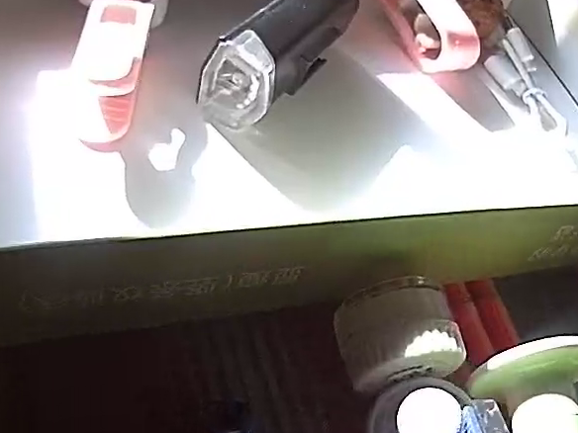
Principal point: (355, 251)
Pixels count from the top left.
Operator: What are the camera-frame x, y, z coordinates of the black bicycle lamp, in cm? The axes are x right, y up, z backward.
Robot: (-2.2, 5.7, -16.0)
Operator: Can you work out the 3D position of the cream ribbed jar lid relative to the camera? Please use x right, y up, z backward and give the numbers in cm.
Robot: (0.8, -1.7, -12.6)
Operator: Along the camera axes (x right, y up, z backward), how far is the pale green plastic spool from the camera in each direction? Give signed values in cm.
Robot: (4.3, -3.3, -12.9)
